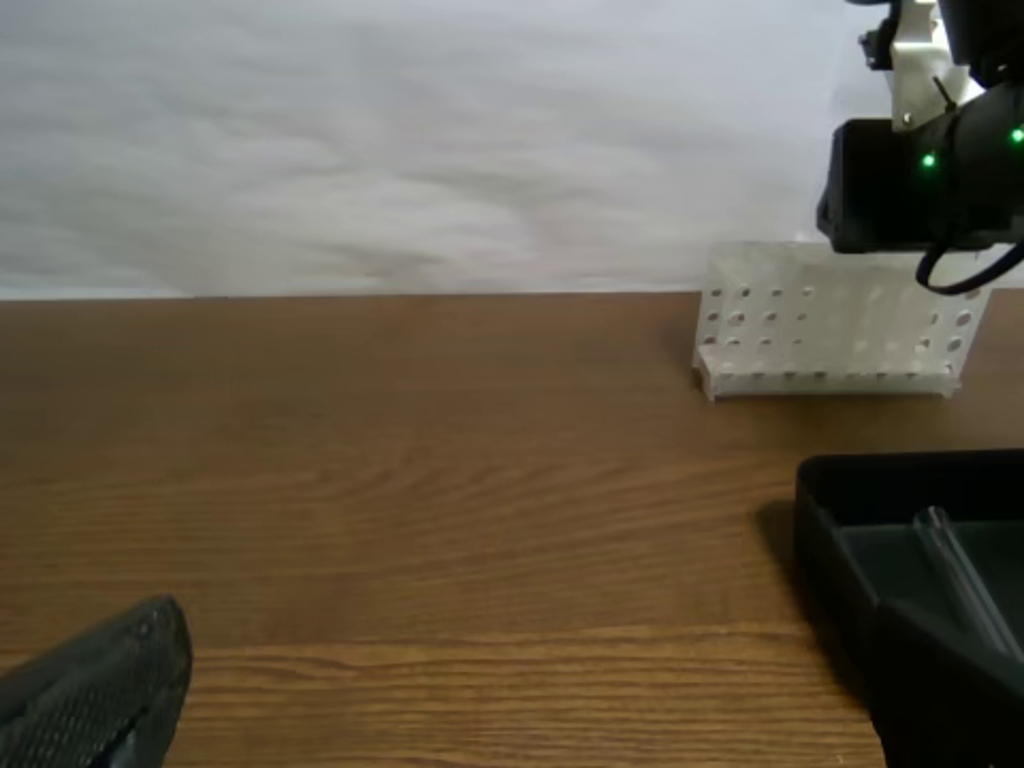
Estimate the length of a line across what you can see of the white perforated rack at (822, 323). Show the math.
True size: about 18.7 cm
Edges: (698, 321), (980, 321)
Apparent size = 980 - 698 = 282 px
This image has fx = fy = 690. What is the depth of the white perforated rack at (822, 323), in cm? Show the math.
Depth = focal length * true size / apparent size = 690 * 18.7 / 282 = 45.8 cm
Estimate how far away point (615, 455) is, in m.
0.428
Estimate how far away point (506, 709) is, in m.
0.279
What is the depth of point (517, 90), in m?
0.553
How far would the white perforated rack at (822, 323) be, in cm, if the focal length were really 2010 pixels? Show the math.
Depth = focal length * true size / apparent size = 2010 * 18.7 / 282 = 133.3 cm
